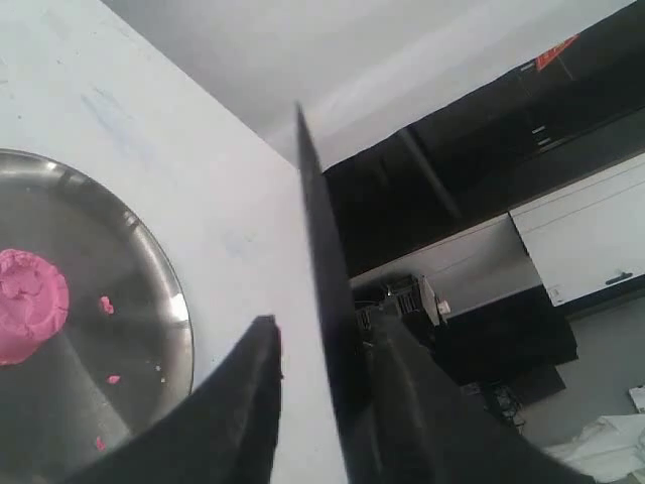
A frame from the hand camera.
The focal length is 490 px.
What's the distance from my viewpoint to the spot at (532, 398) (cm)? 403.1 cm.
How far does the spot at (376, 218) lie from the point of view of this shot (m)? 2.974 m.
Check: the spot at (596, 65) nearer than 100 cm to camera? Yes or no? No.
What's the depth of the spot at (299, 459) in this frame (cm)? 56.3 cm.
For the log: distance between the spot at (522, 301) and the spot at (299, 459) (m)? 3.488 m.
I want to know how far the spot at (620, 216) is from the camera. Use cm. 239.0 cm.
